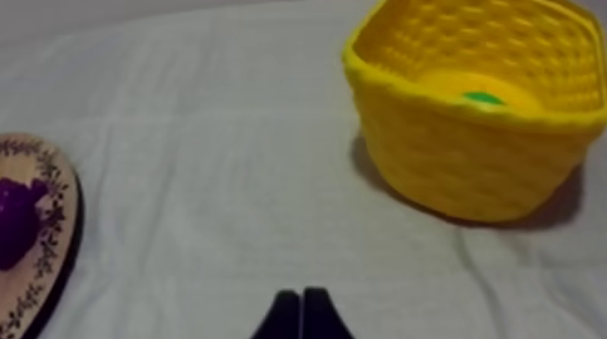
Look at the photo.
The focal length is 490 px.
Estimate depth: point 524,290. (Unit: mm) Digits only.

282

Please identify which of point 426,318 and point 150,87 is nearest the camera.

point 426,318

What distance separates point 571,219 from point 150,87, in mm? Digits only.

400

